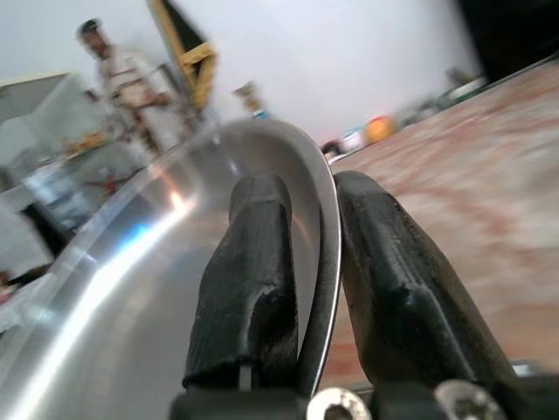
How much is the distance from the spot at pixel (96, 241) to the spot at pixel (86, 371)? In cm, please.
Close to 7.1 cm.
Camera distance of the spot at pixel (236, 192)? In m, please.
It's 0.094 m away.
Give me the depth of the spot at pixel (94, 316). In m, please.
Estimated at 0.197 m.
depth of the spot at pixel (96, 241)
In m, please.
The camera is 0.208 m from the spot at pixel (96, 241).
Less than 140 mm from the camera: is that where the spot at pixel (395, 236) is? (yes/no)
Yes.
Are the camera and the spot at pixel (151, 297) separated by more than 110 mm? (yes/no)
Yes.
